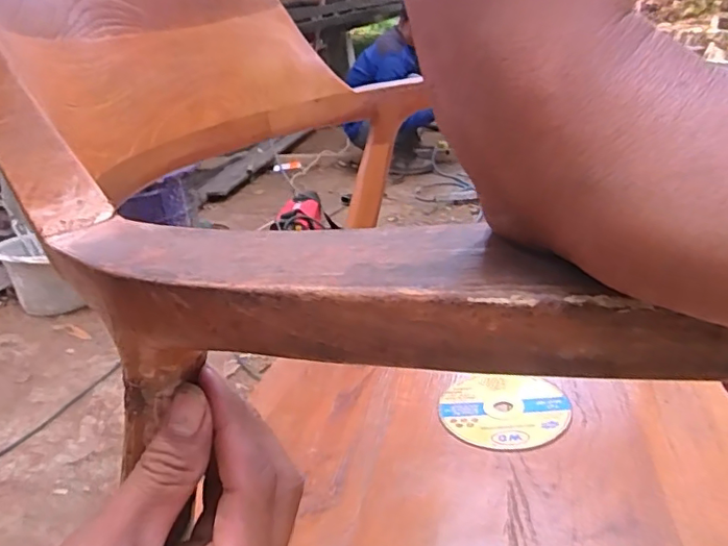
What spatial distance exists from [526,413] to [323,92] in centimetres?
36.1

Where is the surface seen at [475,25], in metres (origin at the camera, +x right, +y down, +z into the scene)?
(0.024, -0.053, 0.125)

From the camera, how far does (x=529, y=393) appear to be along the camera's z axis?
0.488m

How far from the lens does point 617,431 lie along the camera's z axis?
0.437 m

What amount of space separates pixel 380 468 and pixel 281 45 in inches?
15.68

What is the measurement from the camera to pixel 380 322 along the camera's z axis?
0.145m

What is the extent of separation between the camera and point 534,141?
0.120 metres

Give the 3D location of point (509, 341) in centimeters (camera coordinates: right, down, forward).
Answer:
(3.4, 1.6, 13.6)

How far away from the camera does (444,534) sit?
36.0 centimetres

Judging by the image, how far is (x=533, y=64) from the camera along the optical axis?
117mm

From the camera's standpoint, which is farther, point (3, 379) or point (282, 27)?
point (3, 379)

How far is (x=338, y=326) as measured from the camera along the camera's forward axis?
150 mm

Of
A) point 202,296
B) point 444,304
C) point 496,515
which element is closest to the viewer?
point 444,304

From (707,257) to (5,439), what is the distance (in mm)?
1441

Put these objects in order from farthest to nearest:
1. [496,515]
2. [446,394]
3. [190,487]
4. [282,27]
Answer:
1. [282,27]
2. [446,394]
3. [496,515]
4. [190,487]

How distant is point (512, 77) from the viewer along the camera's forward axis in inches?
4.71

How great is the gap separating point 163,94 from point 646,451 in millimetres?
450

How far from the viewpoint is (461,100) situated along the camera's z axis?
136 millimetres

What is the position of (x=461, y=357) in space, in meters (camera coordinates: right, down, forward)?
(0.024, 0.021, 0.142)

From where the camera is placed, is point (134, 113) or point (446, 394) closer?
point (134, 113)

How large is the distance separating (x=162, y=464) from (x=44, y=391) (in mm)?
1402

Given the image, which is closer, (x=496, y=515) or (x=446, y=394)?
(x=496, y=515)

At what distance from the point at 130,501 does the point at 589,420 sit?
360mm
